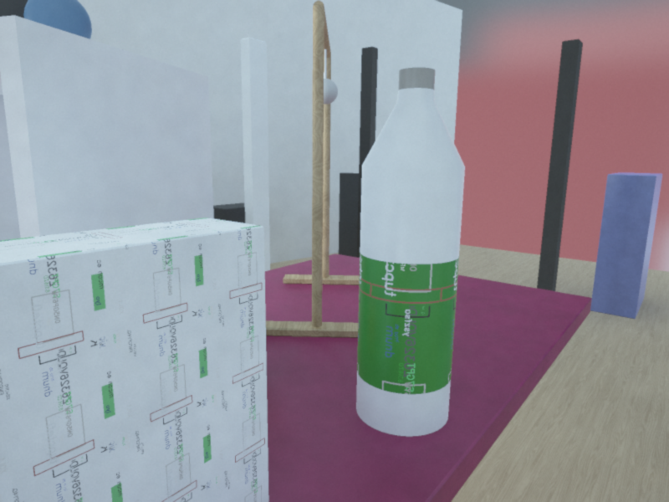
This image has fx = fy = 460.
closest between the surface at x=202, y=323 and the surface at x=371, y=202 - the surface at x=202, y=323
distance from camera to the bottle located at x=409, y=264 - 37.7 cm
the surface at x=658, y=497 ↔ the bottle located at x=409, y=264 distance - 138.3 cm
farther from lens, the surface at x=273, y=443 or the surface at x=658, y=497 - the surface at x=658, y=497
